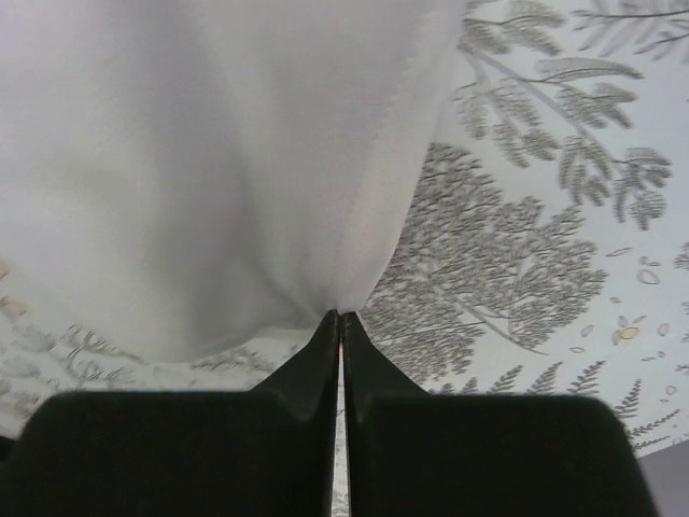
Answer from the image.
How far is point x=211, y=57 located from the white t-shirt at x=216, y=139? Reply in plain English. That's roughly 2 cm.
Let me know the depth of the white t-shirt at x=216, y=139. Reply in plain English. 12 cm.
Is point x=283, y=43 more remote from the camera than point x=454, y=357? No
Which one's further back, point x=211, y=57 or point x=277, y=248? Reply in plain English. It's point x=277, y=248.
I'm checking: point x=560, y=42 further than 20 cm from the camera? No
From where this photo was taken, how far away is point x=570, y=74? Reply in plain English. Close to 11 cm.
